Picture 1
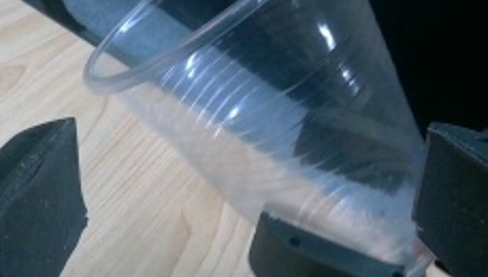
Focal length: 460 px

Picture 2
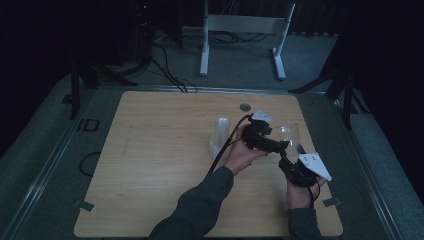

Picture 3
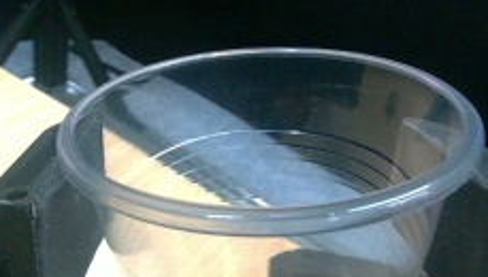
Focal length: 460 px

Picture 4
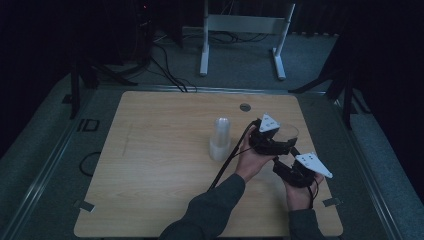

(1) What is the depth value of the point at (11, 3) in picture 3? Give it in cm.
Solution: The point at (11, 3) in picture 3 sits about 128.0 cm away.
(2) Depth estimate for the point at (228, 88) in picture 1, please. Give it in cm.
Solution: Approximately 9.3 cm.
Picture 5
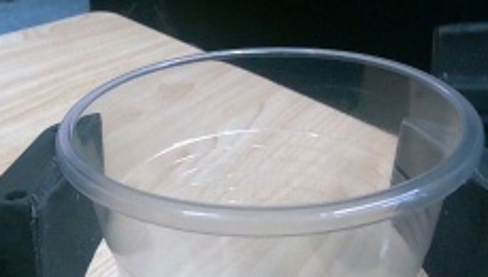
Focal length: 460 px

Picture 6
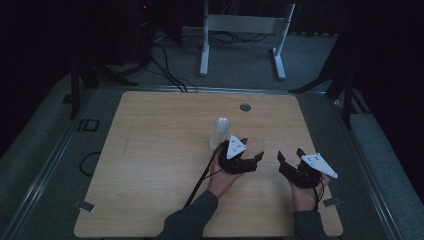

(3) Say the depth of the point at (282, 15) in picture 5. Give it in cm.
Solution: It's about 135.4 cm away.
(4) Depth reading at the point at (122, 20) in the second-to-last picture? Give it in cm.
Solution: The camera is 50.5 cm from the point at (122, 20) in the second-to-last picture.
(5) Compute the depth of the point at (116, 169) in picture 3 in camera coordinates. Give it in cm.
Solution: About 10.1 cm from the camera.
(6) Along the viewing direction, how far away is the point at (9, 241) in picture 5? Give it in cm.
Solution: Looks like 7.0 cm.
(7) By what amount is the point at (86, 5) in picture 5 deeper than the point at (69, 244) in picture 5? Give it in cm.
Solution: 207.5 cm, approximately.
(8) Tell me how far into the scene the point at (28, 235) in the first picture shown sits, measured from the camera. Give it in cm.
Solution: About 7.3 cm.
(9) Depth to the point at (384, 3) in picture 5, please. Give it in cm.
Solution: It's 113.8 cm away.
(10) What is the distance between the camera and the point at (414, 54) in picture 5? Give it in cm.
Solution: Its depth is about 113.4 cm.
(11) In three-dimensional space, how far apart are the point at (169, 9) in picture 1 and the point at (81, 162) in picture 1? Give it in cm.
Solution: Roughly 18.2 cm.
